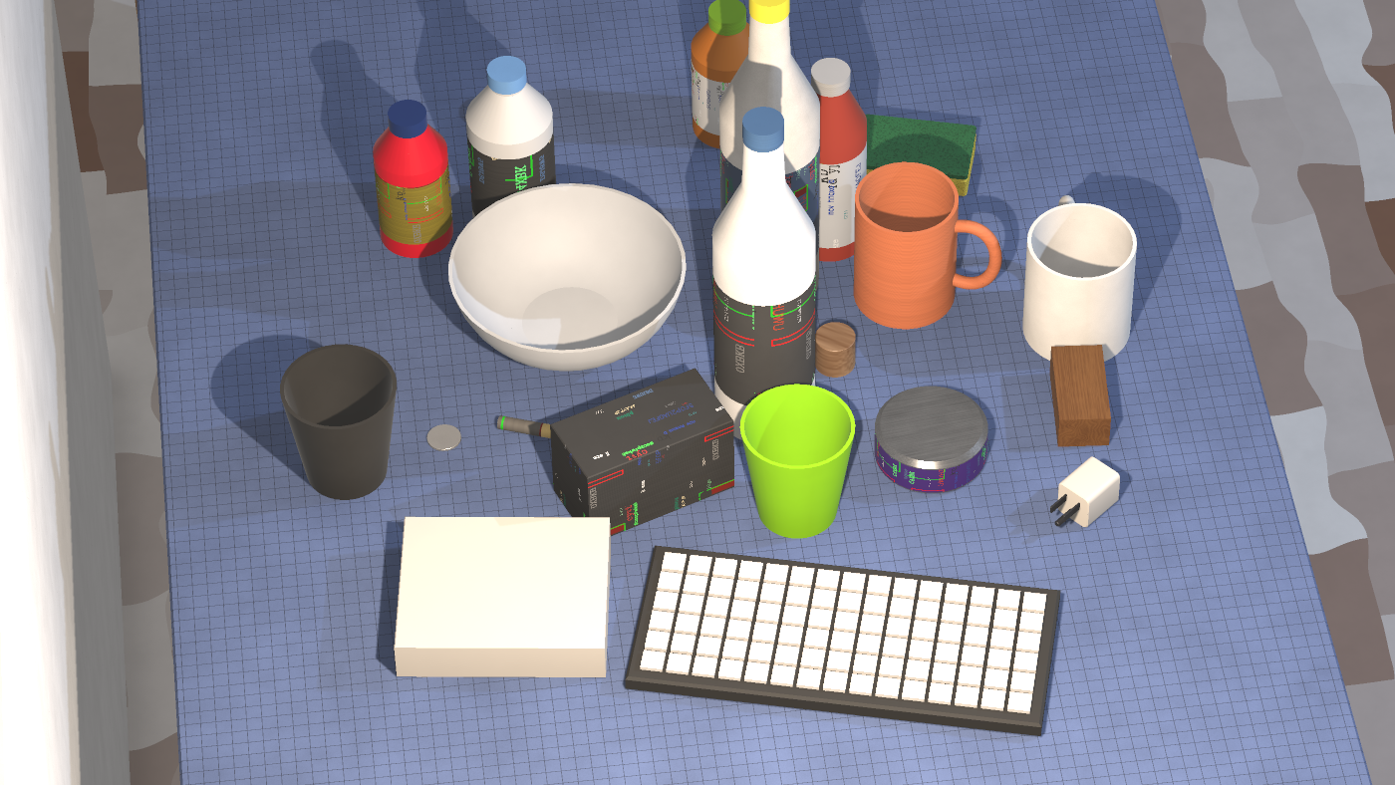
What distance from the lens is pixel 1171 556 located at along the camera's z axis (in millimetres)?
3450

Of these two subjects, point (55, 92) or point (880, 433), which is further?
point (55, 92)

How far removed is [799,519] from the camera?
344.7 cm

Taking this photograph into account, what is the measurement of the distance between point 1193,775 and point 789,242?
19.00 inches

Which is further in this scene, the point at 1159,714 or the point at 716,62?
the point at 716,62

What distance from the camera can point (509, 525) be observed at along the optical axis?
343.5 centimetres

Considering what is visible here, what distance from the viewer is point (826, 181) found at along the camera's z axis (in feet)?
11.812

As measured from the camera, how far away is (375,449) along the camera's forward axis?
3464 millimetres

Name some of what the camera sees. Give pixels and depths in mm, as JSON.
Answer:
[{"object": "battery", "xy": [523, 426], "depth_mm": 3536}, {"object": "mug", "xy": [1079, 279], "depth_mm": 3515}]

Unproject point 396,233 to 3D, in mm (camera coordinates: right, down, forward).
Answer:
(-236, -125, 3658)

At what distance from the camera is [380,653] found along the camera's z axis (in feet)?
11.147

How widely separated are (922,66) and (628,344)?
1.436 ft

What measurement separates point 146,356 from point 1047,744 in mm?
1411

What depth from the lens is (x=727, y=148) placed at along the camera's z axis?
351.9 cm

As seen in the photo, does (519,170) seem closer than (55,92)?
Yes

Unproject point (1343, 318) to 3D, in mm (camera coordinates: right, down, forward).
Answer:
(621, -71, 4485)

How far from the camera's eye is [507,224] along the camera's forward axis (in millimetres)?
3634

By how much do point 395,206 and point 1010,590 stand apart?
59.1 cm
